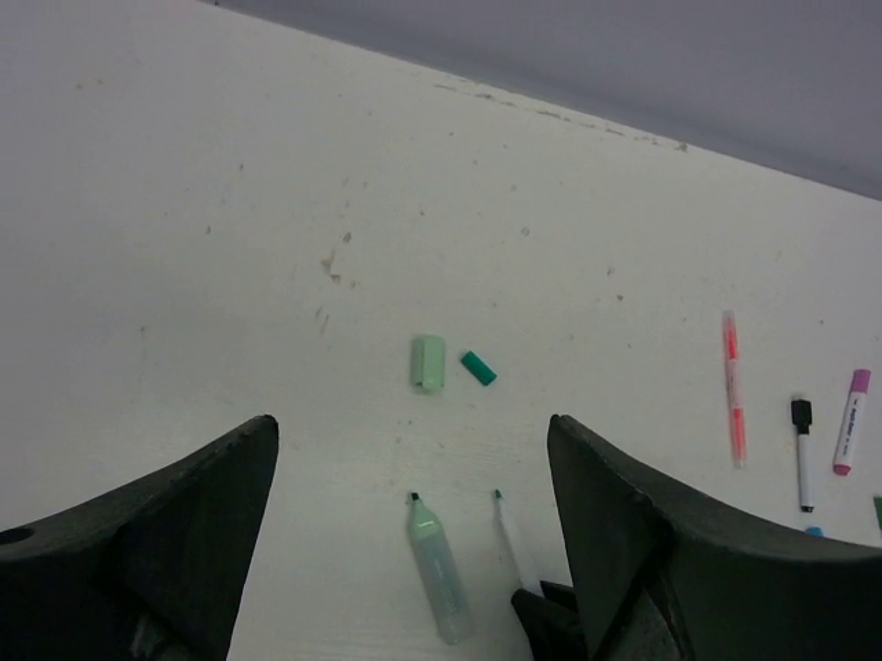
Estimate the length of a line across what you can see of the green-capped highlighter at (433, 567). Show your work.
Real size: about 2.4 cm
Opposite edges: (421, 572), (453, 561)
Apparent size = sqrt((453 - 421)^2 + (572 - 561)^2) = 34 px
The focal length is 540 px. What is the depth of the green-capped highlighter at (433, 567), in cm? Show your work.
Depth = focal length * real size / apparent size = 540 * 2.4 / 34 = 38.1 cm
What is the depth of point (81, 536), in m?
0.070
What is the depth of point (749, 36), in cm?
48.9
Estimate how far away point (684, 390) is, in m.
0.491
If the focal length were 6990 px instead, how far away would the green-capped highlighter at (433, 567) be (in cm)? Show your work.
Depth = focal length * real size / apparent size = 6990 * 2.4 / 34 = 493.4 cm
